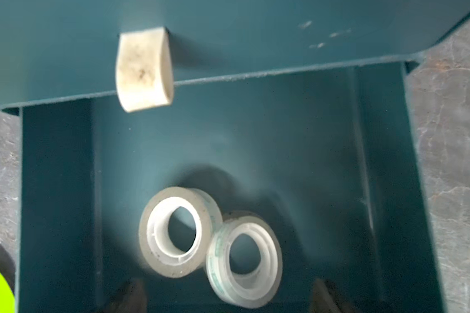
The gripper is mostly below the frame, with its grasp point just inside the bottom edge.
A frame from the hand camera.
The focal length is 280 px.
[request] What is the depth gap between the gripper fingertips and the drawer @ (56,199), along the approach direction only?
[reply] 66 mm from the fingertips.
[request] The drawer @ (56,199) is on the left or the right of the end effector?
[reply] Left, no doubt.
